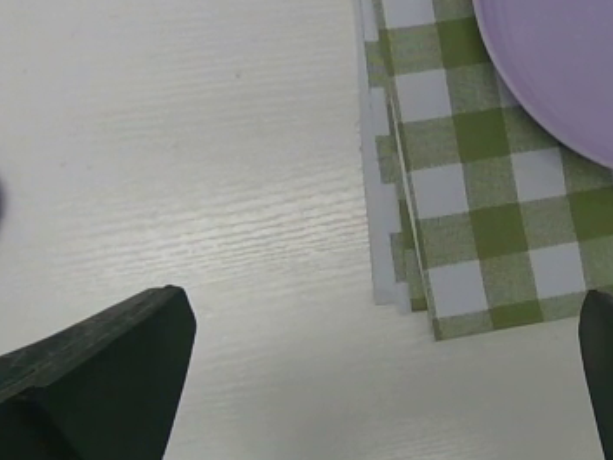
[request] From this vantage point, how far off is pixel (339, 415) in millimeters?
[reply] 317 millimeters.
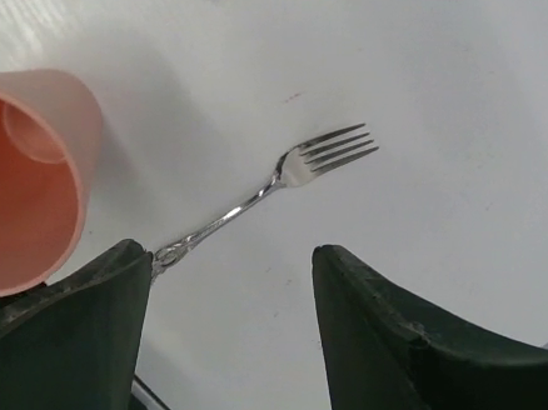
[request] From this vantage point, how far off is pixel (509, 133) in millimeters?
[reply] 346 millimeters.
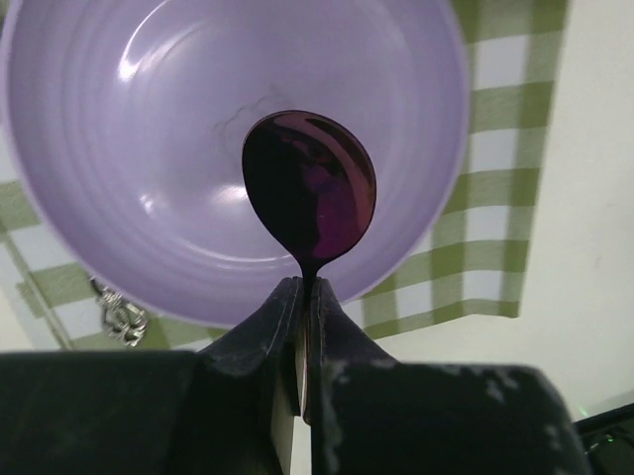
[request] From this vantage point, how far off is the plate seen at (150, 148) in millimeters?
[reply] 182 millimeters.
